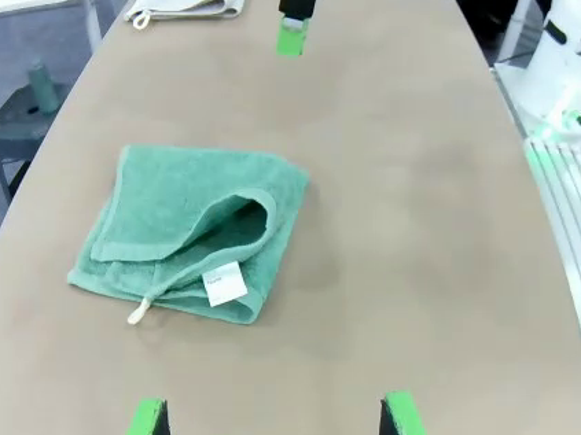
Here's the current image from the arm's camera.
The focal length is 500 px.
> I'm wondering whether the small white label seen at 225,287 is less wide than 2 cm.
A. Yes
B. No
B
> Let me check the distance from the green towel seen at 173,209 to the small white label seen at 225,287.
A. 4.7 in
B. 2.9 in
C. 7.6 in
A
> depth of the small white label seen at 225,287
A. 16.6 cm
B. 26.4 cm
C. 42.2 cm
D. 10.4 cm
C
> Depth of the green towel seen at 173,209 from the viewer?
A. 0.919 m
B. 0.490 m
B
